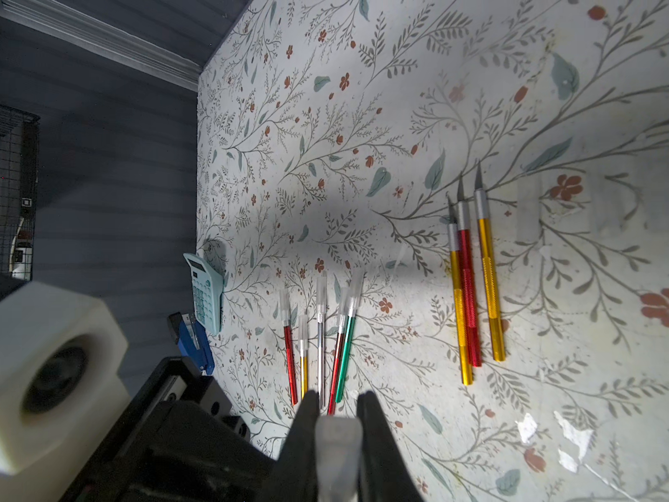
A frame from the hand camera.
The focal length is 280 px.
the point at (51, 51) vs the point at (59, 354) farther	The point at (51, 51)
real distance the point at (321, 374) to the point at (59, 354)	0.285 m
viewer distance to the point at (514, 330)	0.190 m
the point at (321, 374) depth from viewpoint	0.334 m
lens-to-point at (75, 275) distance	0.585 m
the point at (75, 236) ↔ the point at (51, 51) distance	0.357 m
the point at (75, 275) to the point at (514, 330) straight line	0.757 m
